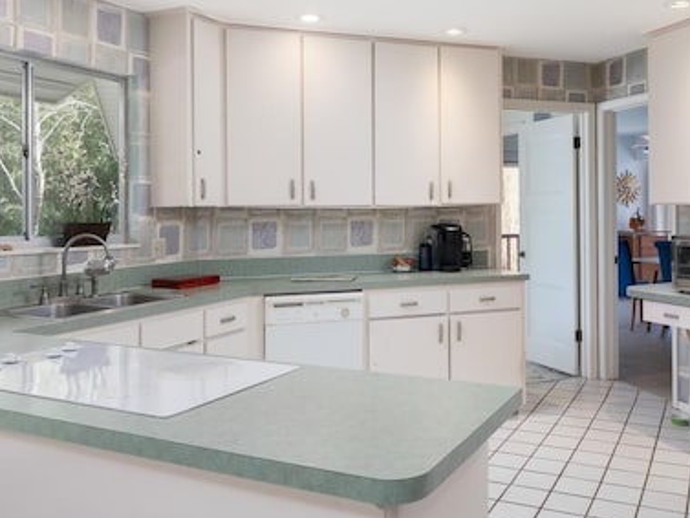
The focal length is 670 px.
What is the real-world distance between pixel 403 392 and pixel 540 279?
163 inches

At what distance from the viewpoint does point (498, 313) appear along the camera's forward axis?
13.8ft

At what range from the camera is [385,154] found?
13.7 ft

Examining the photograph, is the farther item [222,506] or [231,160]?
[231,160]

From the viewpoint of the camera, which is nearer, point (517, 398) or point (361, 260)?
point (517, 398)

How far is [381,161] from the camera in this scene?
4.18 meters

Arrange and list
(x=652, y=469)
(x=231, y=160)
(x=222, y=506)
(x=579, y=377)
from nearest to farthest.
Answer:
(x=222, y=506), (x=652, y=469), (x=231, y=160), (x=579, y=377)

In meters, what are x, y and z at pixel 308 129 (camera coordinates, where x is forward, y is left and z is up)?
(4.04, 0.21, 0.78)

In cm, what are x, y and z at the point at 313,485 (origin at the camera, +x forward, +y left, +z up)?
(102, 4, -34)

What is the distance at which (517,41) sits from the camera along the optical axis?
425 centimetres

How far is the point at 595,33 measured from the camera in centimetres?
403

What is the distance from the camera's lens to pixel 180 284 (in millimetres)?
3612

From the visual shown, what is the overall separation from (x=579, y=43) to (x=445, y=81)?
936 mm

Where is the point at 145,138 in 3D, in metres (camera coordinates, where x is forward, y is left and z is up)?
(3.81, 1.09, 0.67)

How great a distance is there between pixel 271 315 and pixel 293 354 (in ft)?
0.83

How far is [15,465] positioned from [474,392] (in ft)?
3.16

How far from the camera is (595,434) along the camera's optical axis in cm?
374

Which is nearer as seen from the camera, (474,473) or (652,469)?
(474,473)

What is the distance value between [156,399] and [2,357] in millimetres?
734

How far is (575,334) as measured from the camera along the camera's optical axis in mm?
4990

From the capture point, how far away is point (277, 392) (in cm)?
147

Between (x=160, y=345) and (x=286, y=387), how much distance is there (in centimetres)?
171

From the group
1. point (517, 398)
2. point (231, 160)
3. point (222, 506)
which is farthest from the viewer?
point (231, 160)
